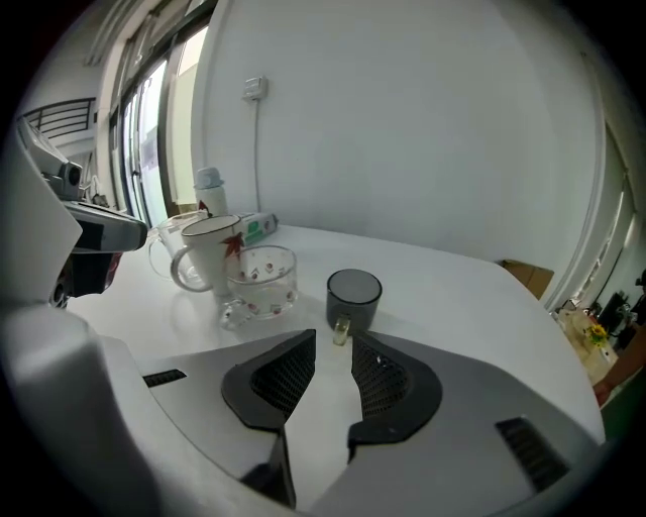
For the spot at pixel (389, 124) versus the dark cup near (353, 296), the deeper object is the spot at pixel (389, 124).
The distance from the camera to the spot at pixel (409, 304) comes out to 7.5 inches.
Relative to the camera, the spot at pixel (421, 351) sits at a depth of 5.2 inches.
The camera sees the spot at pixel (349, 357) at a depth of 5.0 inches.
Going straight from the dark cup near (353, 296) to the spot at pixel (324, 169) covers 18.1 inches.
Straight-line distance, the spot at pixel (398, 216) to the spot at pixel (349, 357): 18.5 inches.
